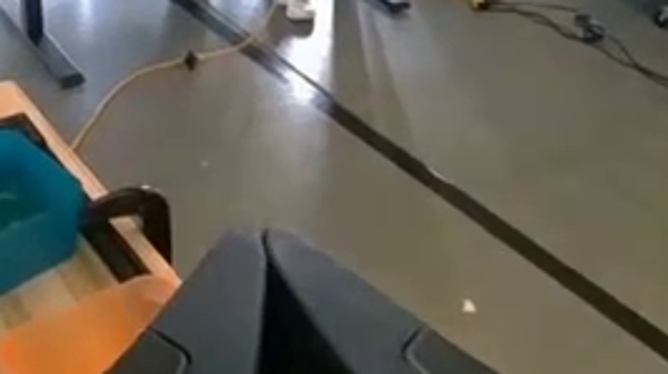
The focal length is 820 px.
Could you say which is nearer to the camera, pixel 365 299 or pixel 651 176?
pixel 365 299

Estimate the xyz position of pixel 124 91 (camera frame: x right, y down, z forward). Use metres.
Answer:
(-0.687, -0.311, 2.587)

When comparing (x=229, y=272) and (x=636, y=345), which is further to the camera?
(x=636, y=345)

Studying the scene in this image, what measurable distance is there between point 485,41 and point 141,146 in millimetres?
1466

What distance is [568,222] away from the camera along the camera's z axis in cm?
230.7

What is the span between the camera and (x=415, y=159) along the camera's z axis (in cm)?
246.4

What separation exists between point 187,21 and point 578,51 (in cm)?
146.8

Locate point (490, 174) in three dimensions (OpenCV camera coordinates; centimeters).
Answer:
(43.2, -4.2, 244.1)

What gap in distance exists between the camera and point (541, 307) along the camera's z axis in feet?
6.61

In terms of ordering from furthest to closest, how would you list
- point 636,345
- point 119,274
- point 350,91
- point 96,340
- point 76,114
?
point 350,91, point 76,114, point 636,345, point 119,274, point 96,340

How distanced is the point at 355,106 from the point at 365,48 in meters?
0.44

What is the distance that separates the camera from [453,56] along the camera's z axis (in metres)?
3.05

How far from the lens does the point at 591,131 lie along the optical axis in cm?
271.2

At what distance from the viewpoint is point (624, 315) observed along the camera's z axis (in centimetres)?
202.8

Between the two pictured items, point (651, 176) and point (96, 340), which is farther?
point (651, 176)

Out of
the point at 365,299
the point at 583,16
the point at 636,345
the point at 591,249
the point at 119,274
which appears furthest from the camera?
the point at 583,16

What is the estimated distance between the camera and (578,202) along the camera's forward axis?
2.39 meters

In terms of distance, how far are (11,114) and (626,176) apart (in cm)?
205.6

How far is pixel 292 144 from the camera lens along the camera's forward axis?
2453 millimetres

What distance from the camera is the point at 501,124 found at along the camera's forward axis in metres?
2.69

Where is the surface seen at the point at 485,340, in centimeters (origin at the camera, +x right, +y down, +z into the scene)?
(32.0, 33.1, 190.5)

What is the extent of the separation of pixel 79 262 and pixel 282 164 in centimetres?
170.3

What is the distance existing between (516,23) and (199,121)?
147.7 cm
